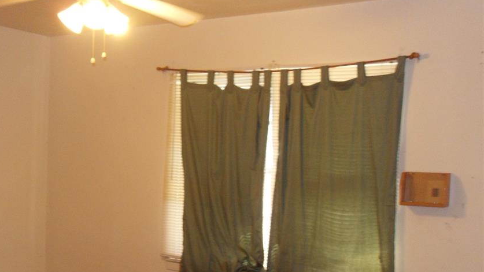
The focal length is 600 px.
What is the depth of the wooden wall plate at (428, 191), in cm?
330.6
